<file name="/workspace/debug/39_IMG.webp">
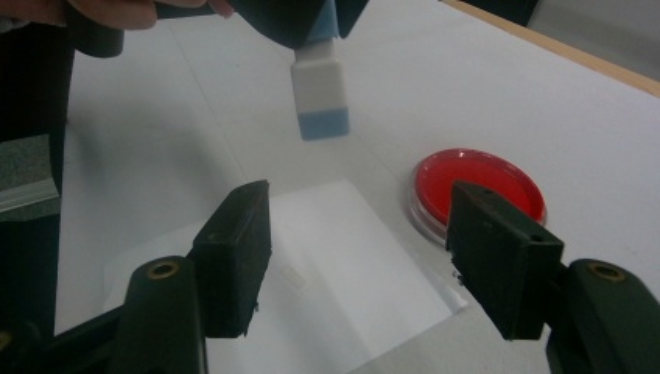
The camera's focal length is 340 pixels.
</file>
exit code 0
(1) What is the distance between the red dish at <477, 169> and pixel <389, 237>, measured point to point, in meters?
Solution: 0.077
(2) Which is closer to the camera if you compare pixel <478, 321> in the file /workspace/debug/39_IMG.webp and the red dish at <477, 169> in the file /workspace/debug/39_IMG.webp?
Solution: pixel <478, 321> in the file /workspace/debug/39_IMG.webp
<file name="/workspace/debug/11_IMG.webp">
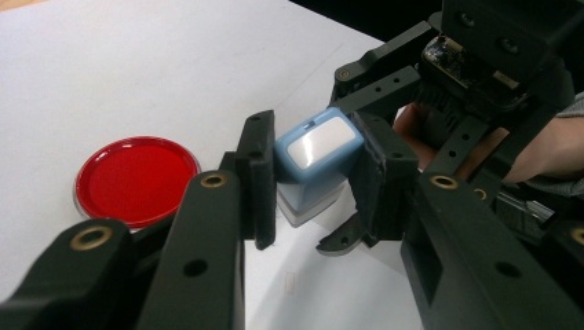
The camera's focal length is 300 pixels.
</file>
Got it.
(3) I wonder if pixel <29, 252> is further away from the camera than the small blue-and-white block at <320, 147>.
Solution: Yep
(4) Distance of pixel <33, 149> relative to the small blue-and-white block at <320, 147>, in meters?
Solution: 0.228
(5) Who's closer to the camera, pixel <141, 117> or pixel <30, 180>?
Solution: pixel <30, 180>
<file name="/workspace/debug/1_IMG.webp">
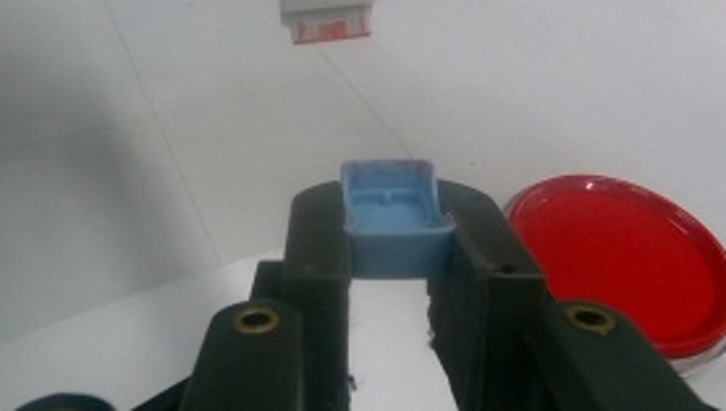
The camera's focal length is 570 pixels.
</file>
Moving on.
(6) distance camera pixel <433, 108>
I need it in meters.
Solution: 0.265
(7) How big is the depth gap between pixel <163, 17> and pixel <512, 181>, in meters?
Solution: 0.068
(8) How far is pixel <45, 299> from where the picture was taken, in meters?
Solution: 0.176
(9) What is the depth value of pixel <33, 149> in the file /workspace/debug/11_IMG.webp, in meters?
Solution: 0.214
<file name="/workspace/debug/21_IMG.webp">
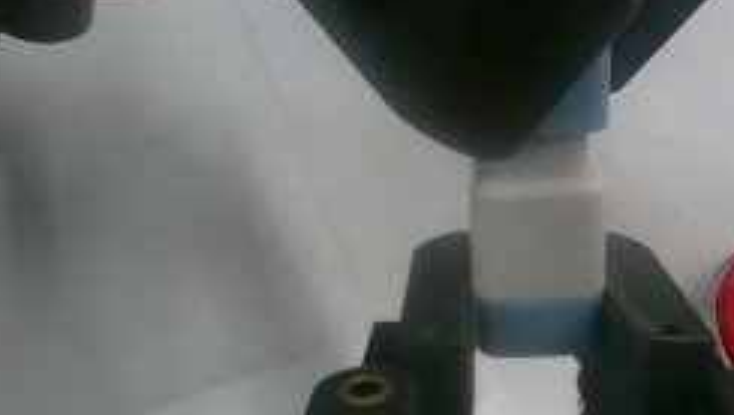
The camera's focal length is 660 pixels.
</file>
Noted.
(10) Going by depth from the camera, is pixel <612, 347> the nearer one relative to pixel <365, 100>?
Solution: Yep
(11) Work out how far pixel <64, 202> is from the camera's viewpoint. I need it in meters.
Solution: 0.237
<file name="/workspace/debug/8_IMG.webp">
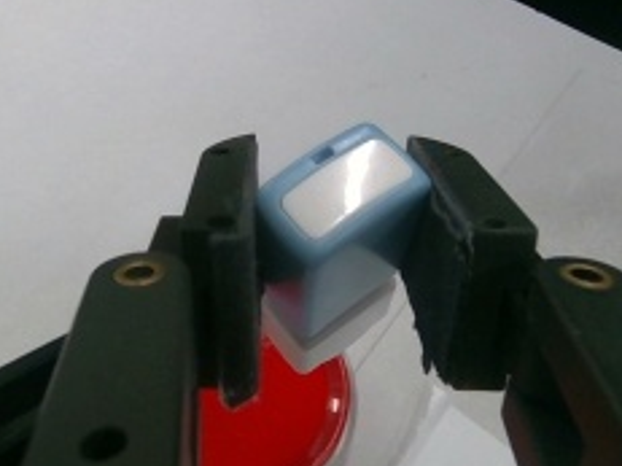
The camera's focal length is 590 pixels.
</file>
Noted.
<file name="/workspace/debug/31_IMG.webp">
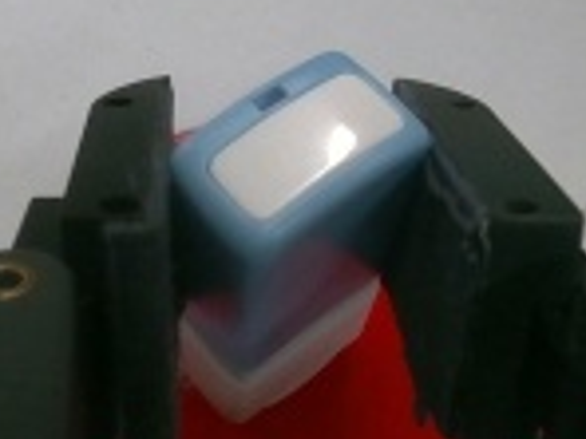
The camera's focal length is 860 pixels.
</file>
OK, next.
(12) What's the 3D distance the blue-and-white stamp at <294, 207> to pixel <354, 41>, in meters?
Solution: 0.101
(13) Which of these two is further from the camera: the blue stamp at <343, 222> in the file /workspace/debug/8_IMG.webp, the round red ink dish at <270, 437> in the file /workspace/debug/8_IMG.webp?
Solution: round red ink dish
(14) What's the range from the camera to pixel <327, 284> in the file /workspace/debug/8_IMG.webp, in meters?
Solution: 0.096
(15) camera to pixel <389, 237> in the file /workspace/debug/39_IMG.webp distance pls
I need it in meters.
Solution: 0.193
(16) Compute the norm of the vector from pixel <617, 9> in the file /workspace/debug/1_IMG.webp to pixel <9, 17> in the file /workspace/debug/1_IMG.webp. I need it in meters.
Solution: 0.349
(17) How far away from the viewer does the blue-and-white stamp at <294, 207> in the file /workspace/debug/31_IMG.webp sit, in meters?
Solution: 0.085
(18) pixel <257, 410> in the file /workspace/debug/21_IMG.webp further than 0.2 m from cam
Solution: Nope
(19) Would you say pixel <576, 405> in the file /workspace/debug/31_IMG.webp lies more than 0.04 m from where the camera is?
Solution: Yep
